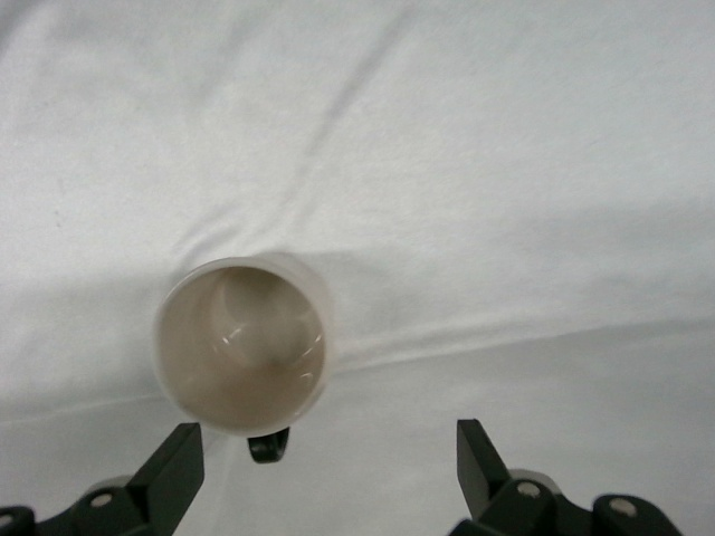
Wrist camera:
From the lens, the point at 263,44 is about 0.285 metres away.
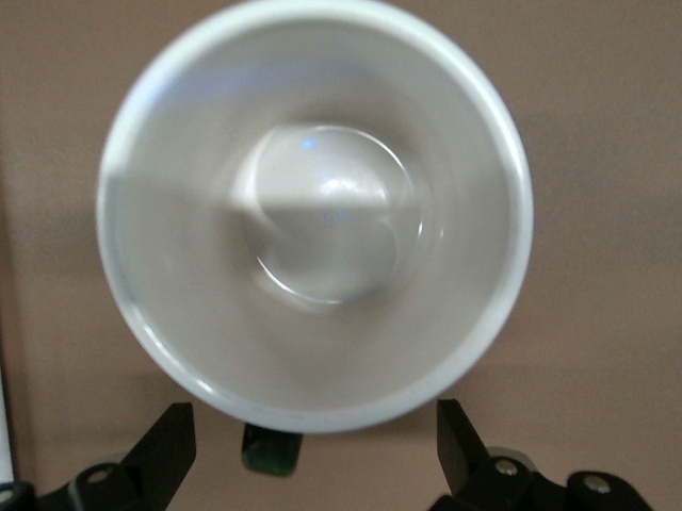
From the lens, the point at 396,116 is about 0.141 metres away.
